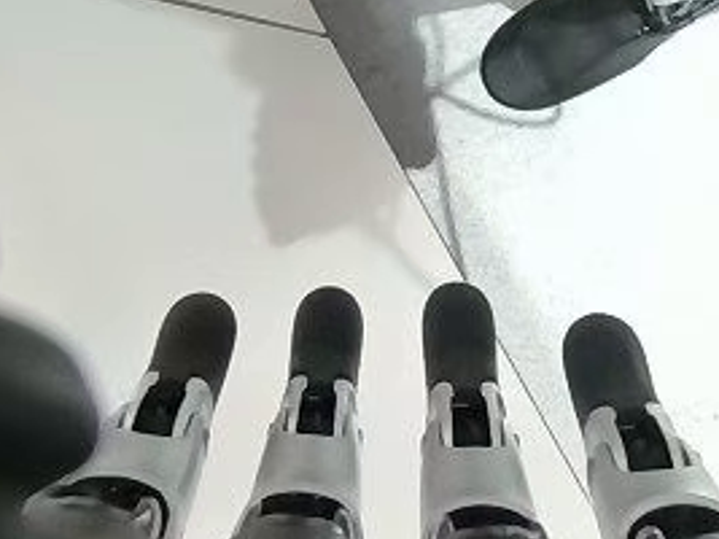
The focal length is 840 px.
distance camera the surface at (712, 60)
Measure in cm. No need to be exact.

58 centimetres

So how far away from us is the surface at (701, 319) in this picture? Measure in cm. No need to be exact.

62 centimetres

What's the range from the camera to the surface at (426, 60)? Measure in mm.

629 millimetres

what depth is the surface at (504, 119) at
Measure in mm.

626 millimetres

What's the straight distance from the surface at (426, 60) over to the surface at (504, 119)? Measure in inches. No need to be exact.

3 inches

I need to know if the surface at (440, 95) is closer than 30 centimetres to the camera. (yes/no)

no

